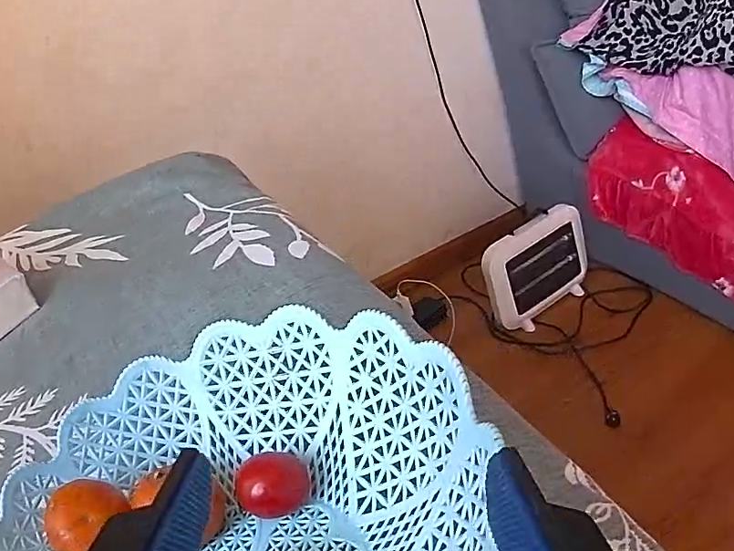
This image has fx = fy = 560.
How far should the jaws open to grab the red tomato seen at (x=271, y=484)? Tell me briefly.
0.030 m or so.
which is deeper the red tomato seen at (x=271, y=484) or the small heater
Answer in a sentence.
The small heater is more distant.
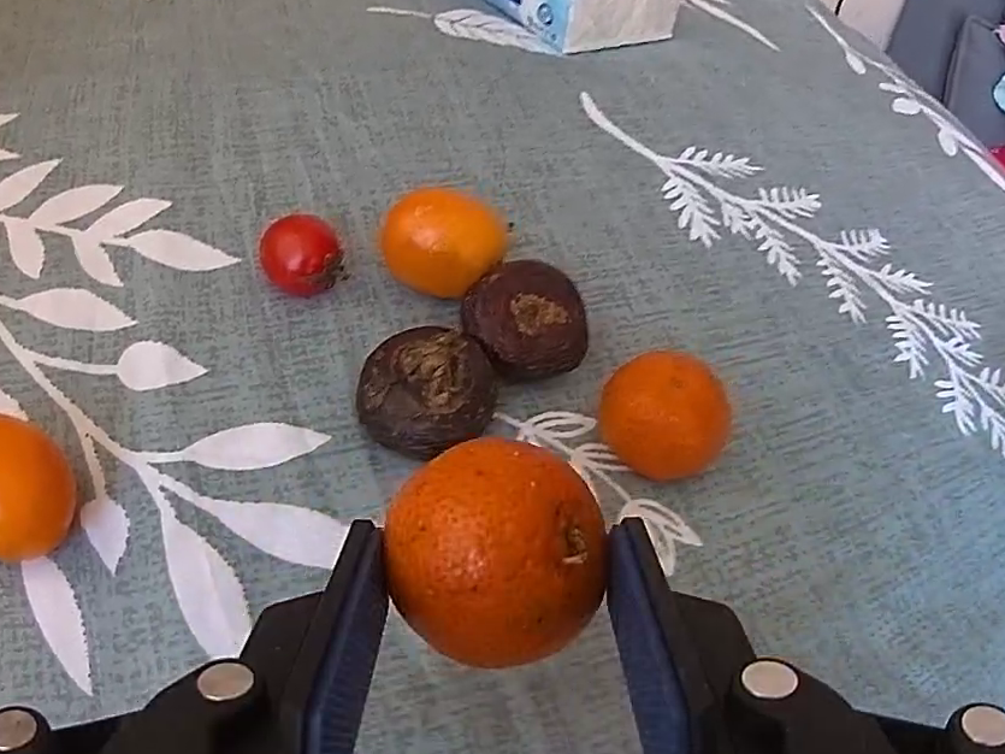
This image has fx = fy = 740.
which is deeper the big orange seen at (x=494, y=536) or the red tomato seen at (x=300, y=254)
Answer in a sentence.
The red tomato is more distant.
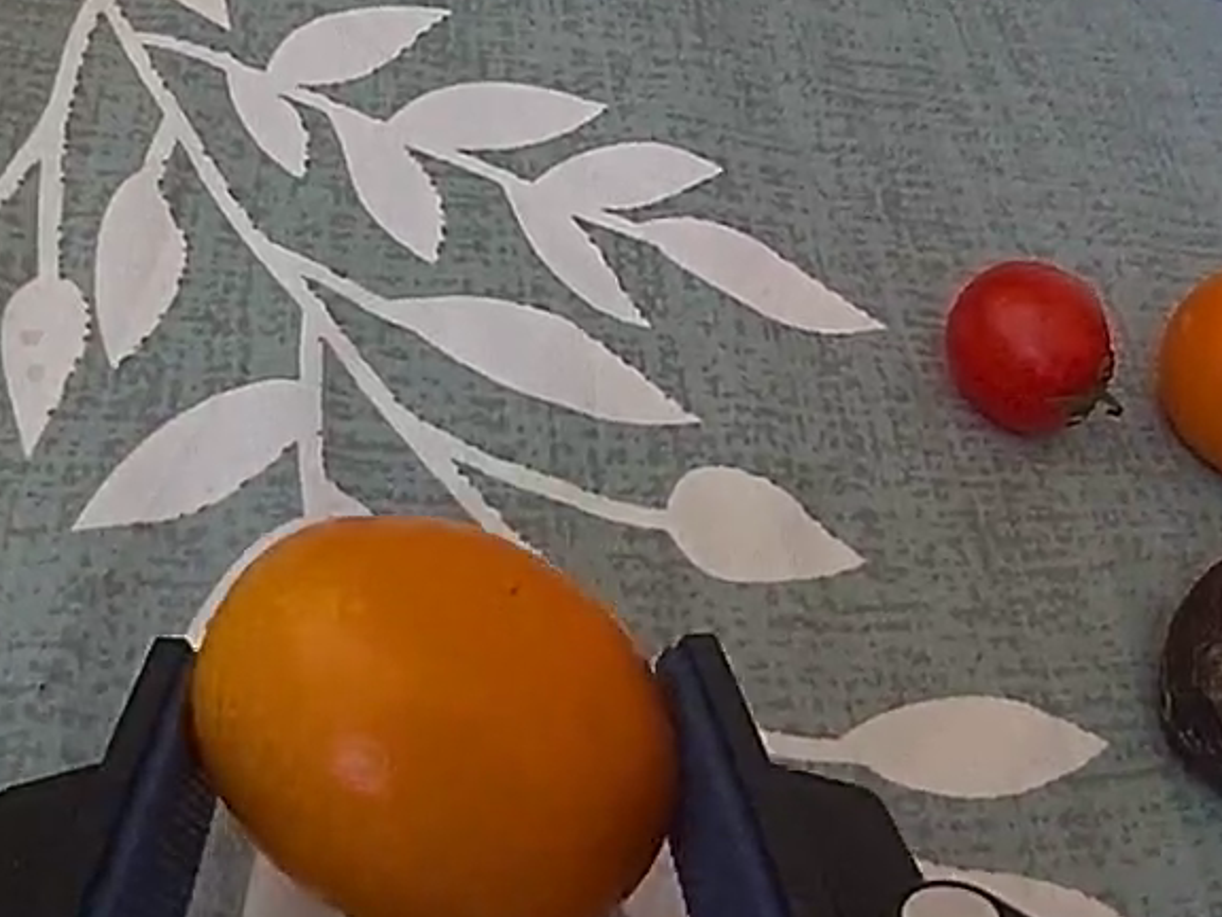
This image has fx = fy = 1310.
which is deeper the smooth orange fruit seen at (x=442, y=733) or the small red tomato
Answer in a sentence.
The small red tomato is more distant.
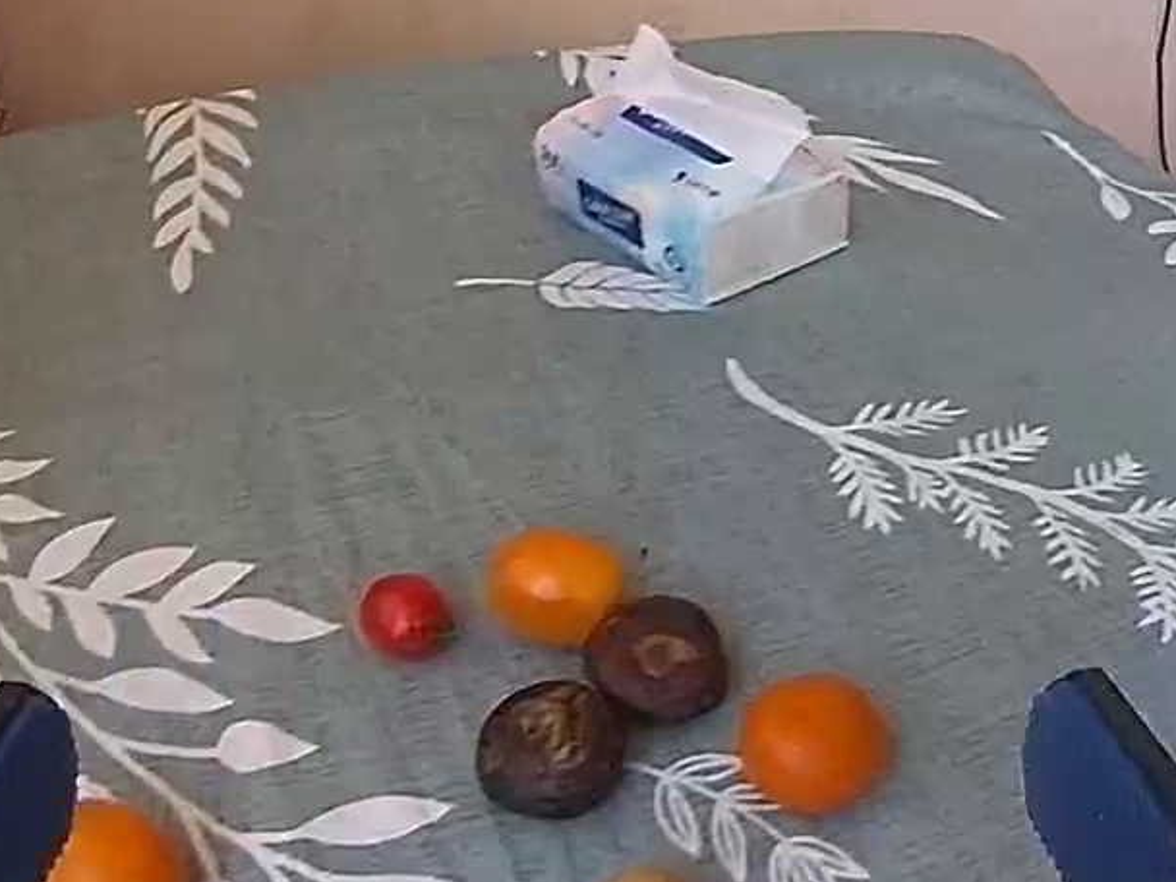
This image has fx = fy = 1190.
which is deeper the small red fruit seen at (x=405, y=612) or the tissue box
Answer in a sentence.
The tissue box is more distant.
